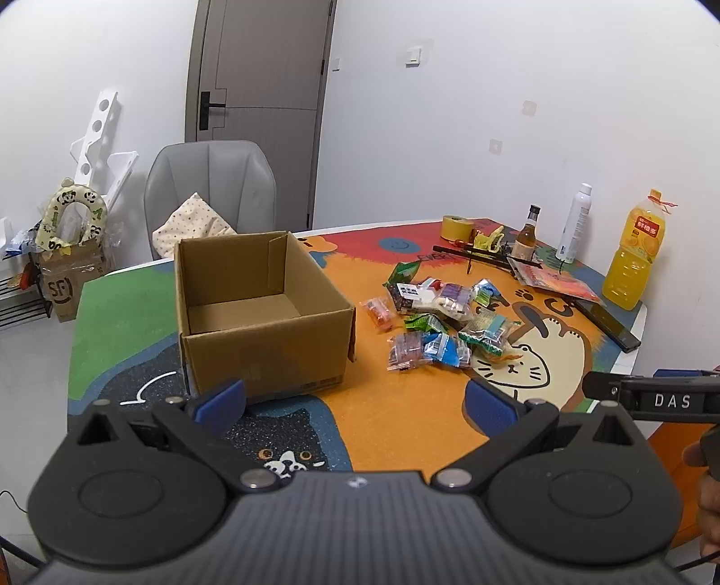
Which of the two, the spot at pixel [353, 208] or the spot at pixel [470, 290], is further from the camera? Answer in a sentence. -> Of the spot at pixel [353, 208] and the spot at pixel [470, 290], the one farther from the camera is the spot at pixel [353, 208].
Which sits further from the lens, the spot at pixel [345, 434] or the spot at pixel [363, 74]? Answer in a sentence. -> Between the spot at pixel [363, 74] and the spot at pixel [345, 434], the object deeper in the scene is the spot at pixel [363, 74].
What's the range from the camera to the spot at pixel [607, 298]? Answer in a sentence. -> The distance from the camera to the spot at pixel [607, 298] comes out to 648 mm.
